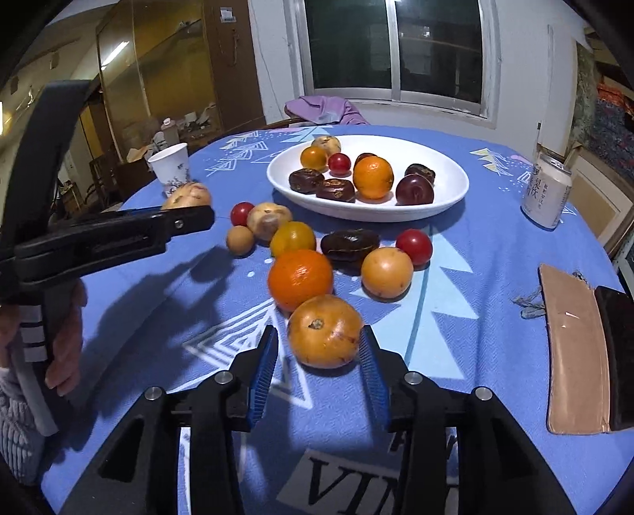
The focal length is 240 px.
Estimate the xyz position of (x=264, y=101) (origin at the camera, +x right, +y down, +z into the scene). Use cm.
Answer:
(-33.5, -105.7, 123.3)

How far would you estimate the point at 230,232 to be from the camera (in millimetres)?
218

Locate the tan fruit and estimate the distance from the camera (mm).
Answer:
(186, 195), 159 mm

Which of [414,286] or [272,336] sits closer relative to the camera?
[272,336]

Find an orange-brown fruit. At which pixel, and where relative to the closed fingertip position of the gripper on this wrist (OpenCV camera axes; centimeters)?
[323,340], offset (0.1, -0.1, -0.9)

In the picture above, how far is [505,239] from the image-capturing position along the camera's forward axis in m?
0.211

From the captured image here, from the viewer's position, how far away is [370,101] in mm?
1140

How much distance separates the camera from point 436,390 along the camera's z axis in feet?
0.219

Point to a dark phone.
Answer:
(619,360)

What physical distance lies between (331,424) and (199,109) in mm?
1623

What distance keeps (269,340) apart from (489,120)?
5.045ft

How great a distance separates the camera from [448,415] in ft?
0.202

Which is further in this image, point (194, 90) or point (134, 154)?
point (134, 154)

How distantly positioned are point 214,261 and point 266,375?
0.166 metres

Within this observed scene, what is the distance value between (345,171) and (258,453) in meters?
0.312

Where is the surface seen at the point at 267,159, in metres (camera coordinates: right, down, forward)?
(-0.097, -0.212, 0.424)

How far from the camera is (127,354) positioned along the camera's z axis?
0.152m

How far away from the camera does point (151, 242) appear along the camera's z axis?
3.78 inches

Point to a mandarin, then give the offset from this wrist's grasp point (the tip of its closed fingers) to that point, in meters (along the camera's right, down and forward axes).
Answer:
[300,279], offset (-0.013, -0.031, 0.023)

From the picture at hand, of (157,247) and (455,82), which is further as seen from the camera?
(455,82)

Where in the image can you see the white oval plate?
(396, 215)

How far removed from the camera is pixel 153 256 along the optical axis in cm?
24.3

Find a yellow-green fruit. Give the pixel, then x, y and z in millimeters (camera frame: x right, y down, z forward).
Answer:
[293,237], at (-19, -25, 186)
